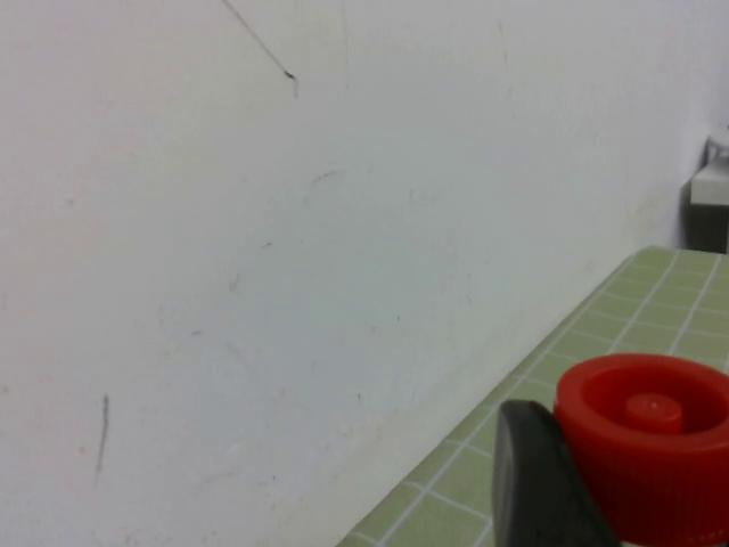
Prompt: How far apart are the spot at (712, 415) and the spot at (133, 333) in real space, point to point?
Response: Roughly 19.3 cm in a straight line.

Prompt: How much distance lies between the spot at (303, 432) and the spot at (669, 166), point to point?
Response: About 56.8 cm apart.

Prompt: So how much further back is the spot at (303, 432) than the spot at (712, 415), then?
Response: About 22.7 cm further away.

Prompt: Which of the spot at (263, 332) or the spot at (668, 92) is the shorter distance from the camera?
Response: The nearer one is the spot at (263, 332).

